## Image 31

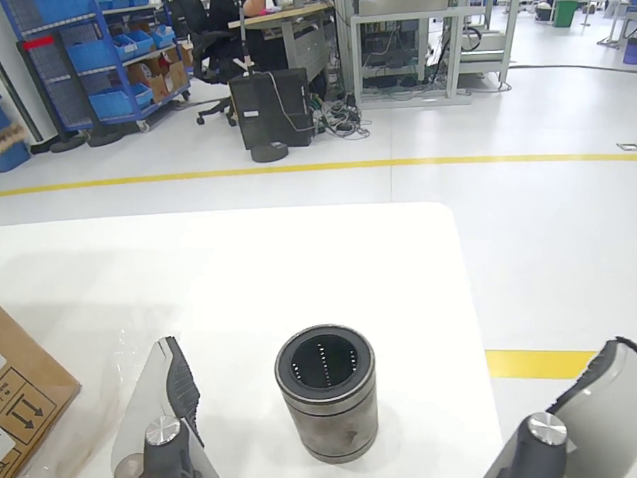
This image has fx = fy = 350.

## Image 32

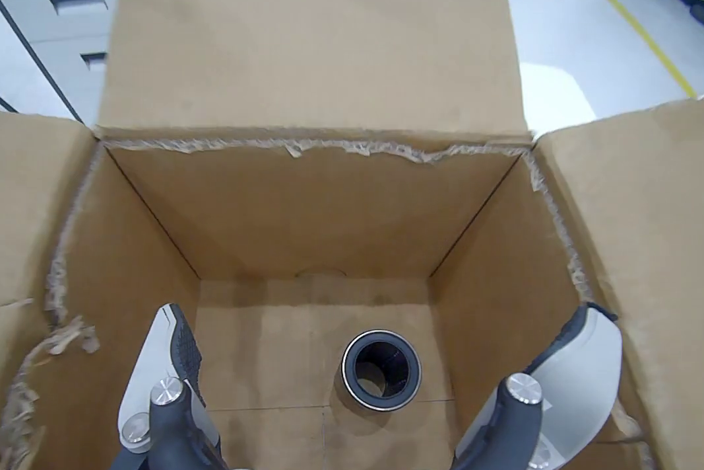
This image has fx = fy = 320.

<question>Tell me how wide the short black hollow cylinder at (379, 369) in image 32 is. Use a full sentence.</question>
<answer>In reality, the short black hollow cylinder at (379, 369) in image 32 is 5.2 centimetres wide.</answer>
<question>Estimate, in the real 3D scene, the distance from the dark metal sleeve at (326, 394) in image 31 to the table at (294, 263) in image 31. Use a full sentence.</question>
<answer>The distance of the dark metal sleeve at (326, 394) in image 31 from the table at (294, 263) in image 31 is about 21.3 centimetres.</answer>
